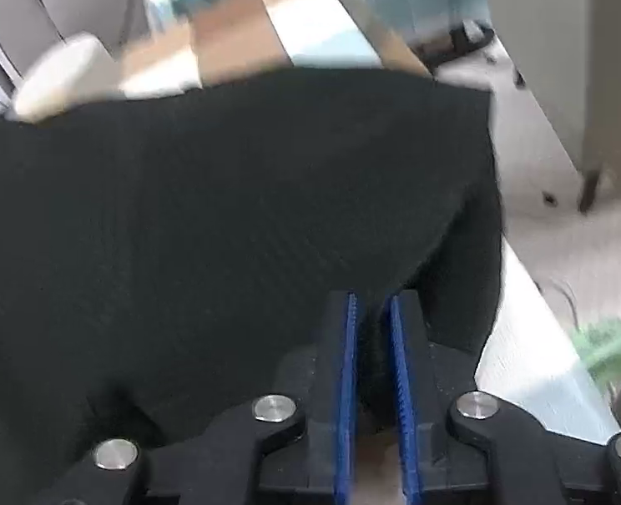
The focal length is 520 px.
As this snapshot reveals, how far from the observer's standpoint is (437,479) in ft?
0.234

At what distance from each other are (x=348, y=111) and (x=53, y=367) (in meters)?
0.210

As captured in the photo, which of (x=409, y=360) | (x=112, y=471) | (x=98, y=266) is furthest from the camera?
(x=98, y=266)

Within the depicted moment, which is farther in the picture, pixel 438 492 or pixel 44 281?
pixel 44 281

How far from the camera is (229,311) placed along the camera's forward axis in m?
0.219

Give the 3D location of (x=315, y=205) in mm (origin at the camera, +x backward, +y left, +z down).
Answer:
(-236, -2, -22)

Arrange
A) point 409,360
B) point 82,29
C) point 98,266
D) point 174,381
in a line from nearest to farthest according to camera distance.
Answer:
1. point 409,360
2. point 174,381
3. point 98,266
4. point 82,29

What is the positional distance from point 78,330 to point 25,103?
1265 mm

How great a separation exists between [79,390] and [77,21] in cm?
155.8

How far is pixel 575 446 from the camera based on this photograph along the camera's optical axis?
0.071m

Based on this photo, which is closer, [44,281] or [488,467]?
[488,467]

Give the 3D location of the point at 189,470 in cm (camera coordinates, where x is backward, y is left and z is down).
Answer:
(-7.4, 2.0, 3.5)

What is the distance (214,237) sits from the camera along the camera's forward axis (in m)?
0.244

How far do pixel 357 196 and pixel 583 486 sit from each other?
179 millimetres

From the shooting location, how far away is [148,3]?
0.786 m

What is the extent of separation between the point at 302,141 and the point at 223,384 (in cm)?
13.0

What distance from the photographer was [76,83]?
45.4 cm

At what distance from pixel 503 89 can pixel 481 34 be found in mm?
155

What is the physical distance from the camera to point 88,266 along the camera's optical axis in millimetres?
271

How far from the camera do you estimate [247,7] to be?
0.421 meters

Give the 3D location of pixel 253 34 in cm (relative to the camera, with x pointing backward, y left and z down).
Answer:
(-38.7, 5.0, -17.6)

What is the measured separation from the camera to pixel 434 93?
258mm

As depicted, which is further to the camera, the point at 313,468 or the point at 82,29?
the point at 82,29
